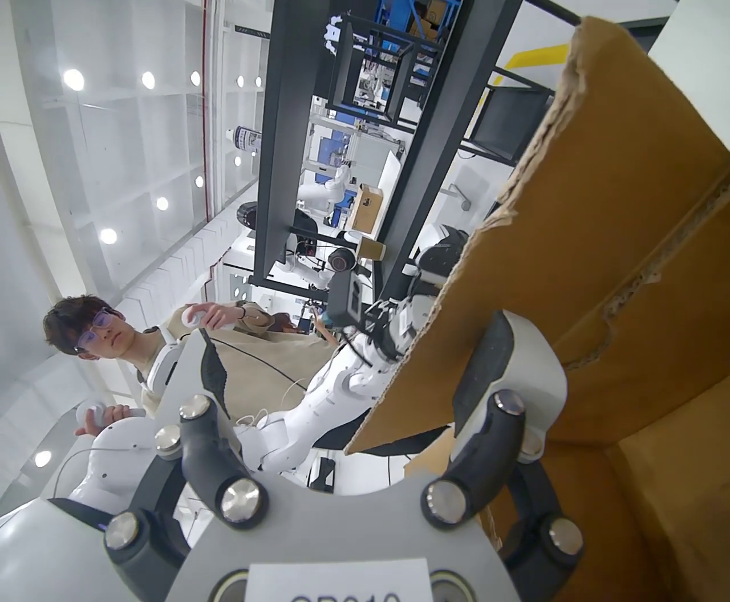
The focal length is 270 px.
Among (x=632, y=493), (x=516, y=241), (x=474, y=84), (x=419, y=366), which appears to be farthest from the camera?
(x=474, y=84)

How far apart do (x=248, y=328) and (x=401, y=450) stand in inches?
22.90

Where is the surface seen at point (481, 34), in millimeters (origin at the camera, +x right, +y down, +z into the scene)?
(202, -421, 407)

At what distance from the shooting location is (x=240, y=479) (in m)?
0.06

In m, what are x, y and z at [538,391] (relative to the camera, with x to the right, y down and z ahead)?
(0.050, 0.026, 0.074)

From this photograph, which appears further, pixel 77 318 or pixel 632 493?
pixel 77 318

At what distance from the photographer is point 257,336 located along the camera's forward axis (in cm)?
86.4

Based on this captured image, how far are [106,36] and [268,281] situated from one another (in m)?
4.58

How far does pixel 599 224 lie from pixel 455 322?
59 millimetres

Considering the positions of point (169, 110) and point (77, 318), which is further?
point (169, 110)

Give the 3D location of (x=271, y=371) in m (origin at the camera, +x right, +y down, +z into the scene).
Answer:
(-0.234, 0.209, 0.757)

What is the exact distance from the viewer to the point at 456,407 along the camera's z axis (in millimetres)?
93

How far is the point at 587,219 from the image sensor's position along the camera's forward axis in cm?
8.7

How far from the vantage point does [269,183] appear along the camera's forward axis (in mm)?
516

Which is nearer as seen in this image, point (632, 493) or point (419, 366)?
point (419, 366)

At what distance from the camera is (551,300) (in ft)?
0.33

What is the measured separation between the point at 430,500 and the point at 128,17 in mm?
5286

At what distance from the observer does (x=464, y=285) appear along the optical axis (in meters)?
0.09

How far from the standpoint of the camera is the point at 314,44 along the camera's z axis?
1.770ft

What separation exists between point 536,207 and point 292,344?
2.718 feet

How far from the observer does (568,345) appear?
11.8 centimetres

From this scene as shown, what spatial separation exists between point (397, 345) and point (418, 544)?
31.2cm

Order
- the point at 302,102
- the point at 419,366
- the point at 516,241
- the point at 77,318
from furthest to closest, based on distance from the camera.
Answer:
1. the point at 77,318
2. the point at 302,102
3. the point at 419,366
4. the point at 516,241
